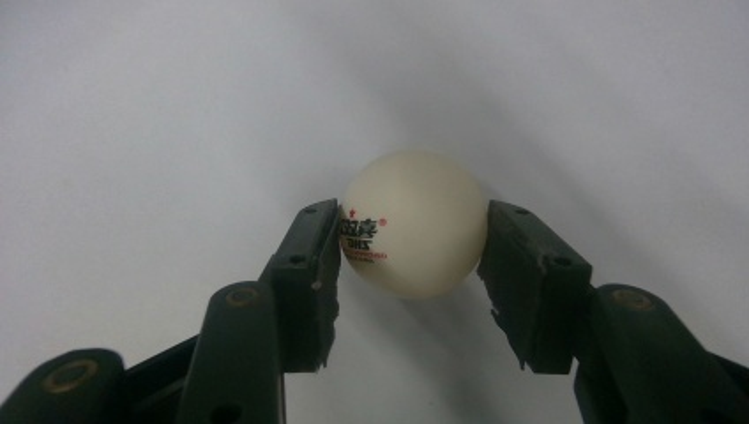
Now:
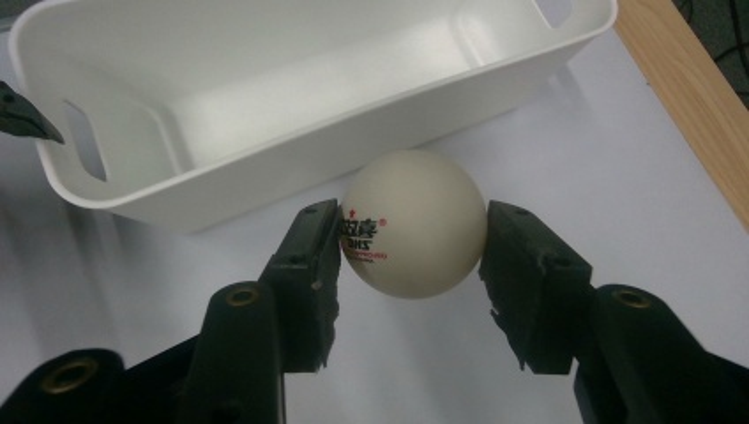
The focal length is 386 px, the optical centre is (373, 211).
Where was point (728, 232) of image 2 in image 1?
out of view
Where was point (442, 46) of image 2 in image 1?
out of view
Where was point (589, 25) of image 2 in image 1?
out of view
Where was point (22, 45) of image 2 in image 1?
out of view
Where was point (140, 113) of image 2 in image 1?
out of view
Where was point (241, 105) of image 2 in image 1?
out of view
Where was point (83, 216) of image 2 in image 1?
out of view
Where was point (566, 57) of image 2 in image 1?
out of view
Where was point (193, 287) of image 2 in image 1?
out of view
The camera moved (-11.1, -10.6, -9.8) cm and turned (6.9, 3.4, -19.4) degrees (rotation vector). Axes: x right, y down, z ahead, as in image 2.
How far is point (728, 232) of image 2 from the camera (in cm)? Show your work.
In image 1: out of view, so can't triangulate
Depth: about 28.7 cm
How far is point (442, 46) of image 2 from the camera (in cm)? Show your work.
In image 1: out of view, so can't triangulate
Depth: about 28.9 cm
